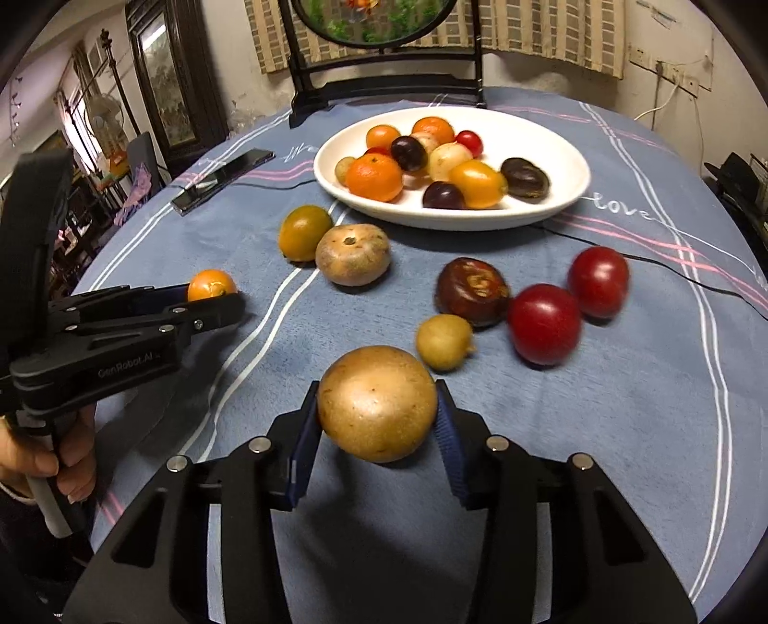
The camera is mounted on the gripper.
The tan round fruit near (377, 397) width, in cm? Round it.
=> around 4 cm
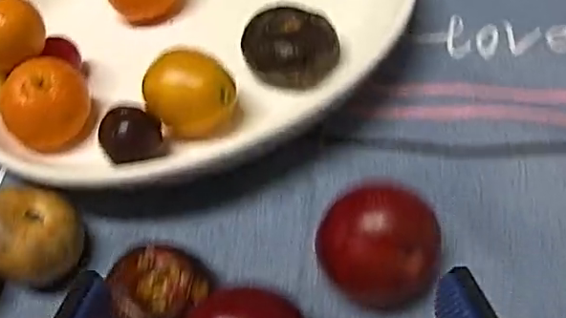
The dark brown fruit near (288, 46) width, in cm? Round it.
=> around 4 cm
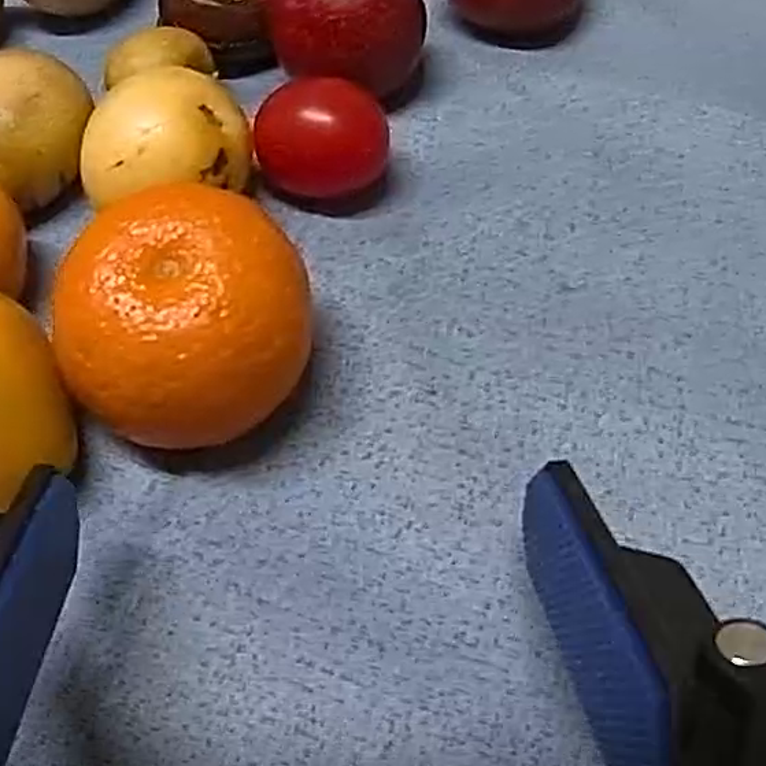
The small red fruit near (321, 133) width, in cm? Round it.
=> around 3 cm
